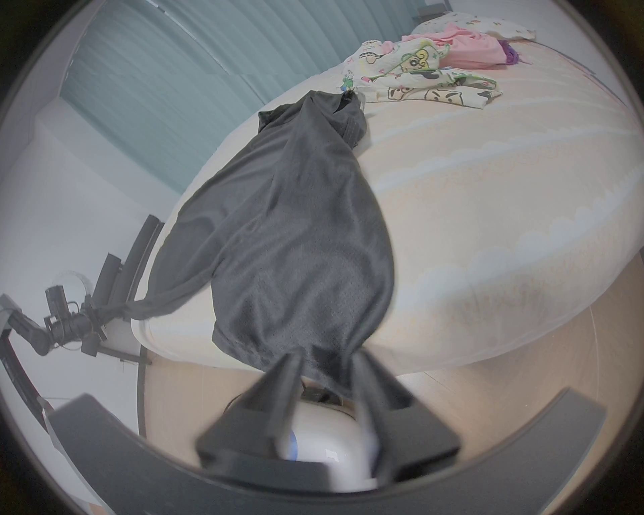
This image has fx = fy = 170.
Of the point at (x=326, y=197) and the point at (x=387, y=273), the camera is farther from the point at (x=326, y=197).
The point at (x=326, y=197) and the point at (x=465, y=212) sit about 8.8 centimeters from each other.
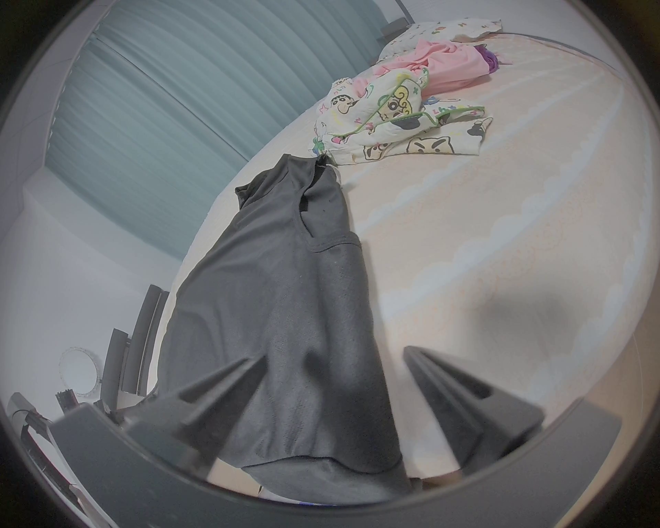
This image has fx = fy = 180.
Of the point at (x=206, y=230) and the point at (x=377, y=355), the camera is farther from the point at (x=206, y=230).
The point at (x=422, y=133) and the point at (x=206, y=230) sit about 86.5 centimeters from each other.
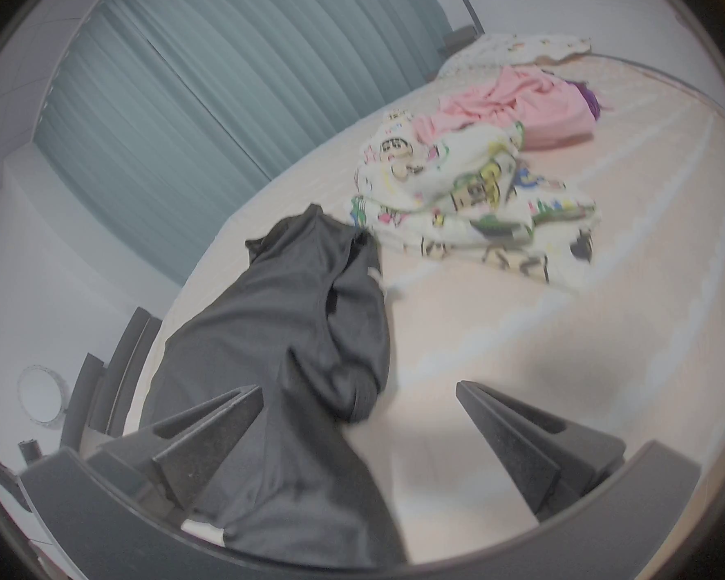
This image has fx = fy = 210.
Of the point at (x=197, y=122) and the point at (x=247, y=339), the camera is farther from the point at (x=197, y=122).
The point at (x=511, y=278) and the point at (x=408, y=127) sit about 23.4 centimeters from each other.
